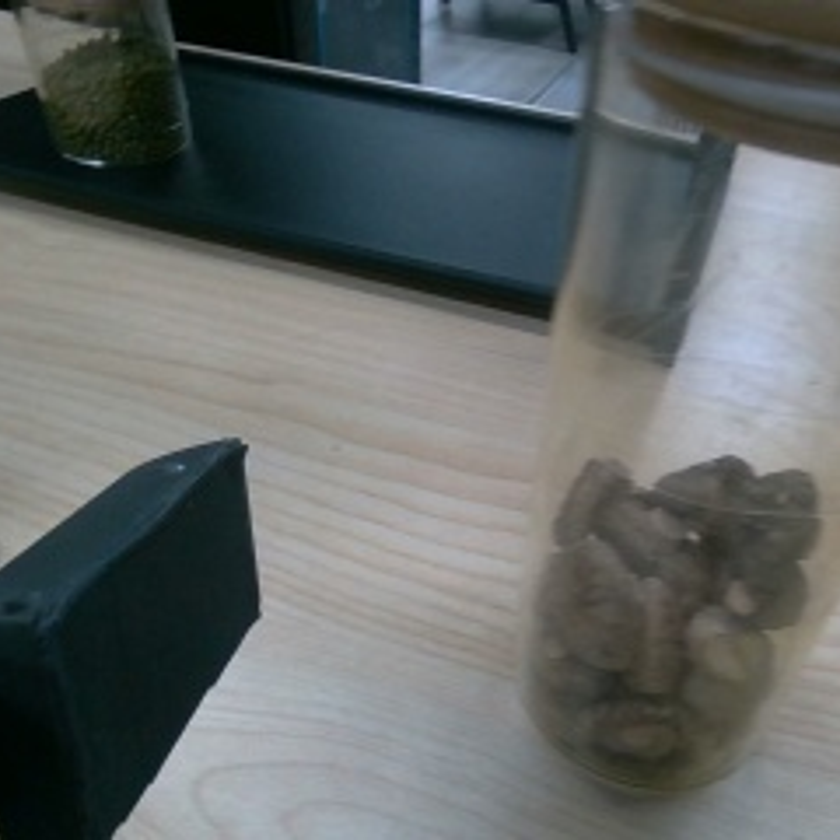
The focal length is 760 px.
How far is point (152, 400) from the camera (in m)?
0.253
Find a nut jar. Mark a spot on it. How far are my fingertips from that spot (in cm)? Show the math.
Where the fingertips would meet: at (594, 464), depth ~ 11.2 cm
Nut jar: at (99, 43), depth ~ 33.6 cm
Ahead = object depth - fingertip depth = 33.6 - 11.2 = 22.4 cm
Right of the fingertips ~ -20.2 cm
Down from the fingertips ~ -17.4 cm
Distance = sqrt(ahead**2 + right**2 + down**2) = sqrt(22.4**2 + (-20.2)**2 + (-17.4)**2) = 34.8 cm
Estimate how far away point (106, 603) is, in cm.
6.2
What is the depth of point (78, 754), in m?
0.059
